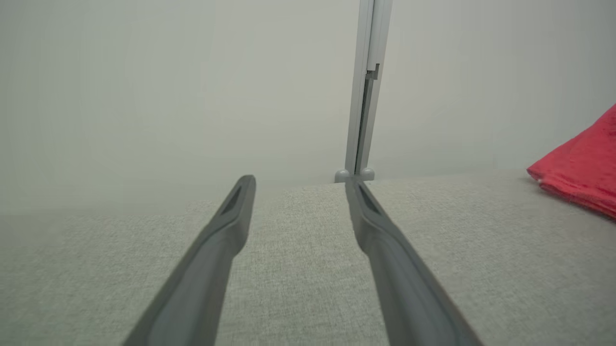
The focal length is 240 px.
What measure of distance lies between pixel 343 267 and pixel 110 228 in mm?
237

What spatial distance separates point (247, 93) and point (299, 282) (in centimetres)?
44.4

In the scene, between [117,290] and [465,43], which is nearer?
[117,290]

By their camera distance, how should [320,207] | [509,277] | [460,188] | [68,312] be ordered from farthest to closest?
[460,188] > [320,207] > [509,277] > [68,312]

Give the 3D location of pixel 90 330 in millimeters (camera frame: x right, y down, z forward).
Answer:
(-134, 102, 136)

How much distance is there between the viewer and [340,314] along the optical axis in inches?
5.77

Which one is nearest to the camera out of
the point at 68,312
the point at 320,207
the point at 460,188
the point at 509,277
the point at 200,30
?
the point at 68,312

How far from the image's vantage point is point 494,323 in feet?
0.454

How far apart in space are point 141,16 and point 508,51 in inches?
32.36

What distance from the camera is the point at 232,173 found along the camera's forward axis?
1.941 ft

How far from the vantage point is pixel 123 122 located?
50.2 cm

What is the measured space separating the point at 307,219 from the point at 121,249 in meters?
0.171

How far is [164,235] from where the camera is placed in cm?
22.1

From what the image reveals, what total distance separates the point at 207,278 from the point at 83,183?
0.705m

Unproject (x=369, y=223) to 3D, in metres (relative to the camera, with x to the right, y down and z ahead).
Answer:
(0.021, 0.019, 0.078)

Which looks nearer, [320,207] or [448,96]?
[320,207]

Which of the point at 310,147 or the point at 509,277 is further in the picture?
the point at 310,147

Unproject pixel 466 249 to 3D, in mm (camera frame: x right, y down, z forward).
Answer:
(135, 71, 196)

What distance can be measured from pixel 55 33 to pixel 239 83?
0.352 m

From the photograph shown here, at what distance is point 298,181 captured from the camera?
0.626 metres

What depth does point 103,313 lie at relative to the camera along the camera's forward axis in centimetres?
14.7

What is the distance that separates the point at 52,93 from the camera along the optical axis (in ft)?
1.494

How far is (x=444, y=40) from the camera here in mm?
529
